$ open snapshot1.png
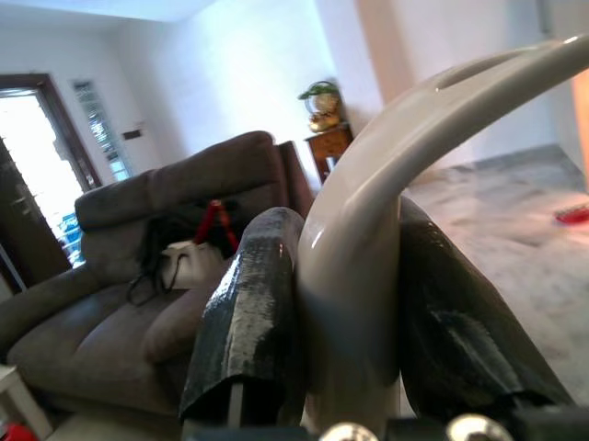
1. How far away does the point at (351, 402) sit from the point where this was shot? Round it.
3 inches.
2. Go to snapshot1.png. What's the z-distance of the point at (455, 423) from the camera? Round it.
3 inches.
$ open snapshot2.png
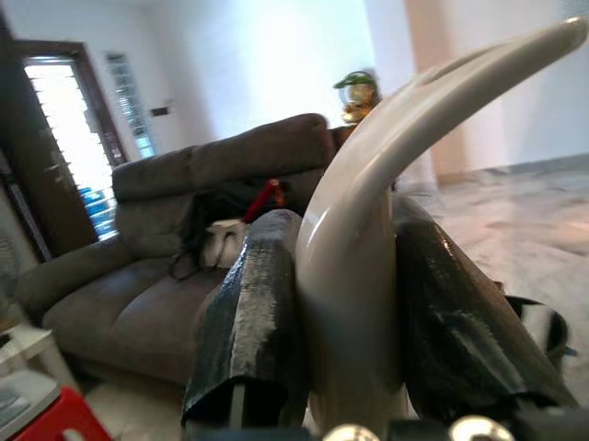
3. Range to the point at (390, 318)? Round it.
3 inches.
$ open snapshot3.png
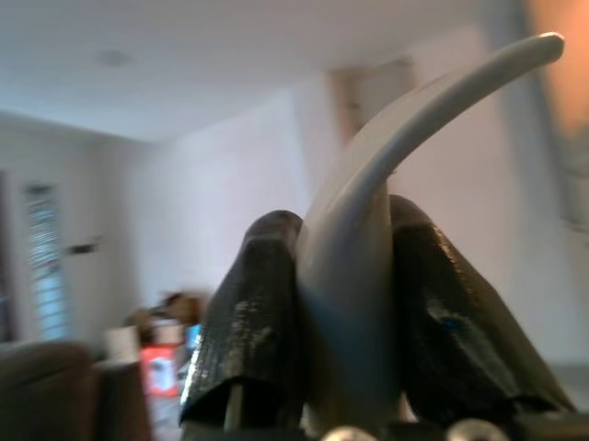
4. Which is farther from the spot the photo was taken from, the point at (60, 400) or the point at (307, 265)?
The point at (60, 400).
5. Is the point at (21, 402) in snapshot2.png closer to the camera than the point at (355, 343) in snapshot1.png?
Nope.
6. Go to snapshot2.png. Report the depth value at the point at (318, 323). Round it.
3 inches.
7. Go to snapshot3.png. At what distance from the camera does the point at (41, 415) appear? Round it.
31 inches.
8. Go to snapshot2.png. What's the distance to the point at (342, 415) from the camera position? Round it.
3 inches.
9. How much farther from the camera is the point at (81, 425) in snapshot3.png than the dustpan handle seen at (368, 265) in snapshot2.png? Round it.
29 inches.
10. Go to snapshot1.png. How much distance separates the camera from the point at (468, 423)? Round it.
3 inches.
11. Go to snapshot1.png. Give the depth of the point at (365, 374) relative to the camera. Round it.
3 inches.
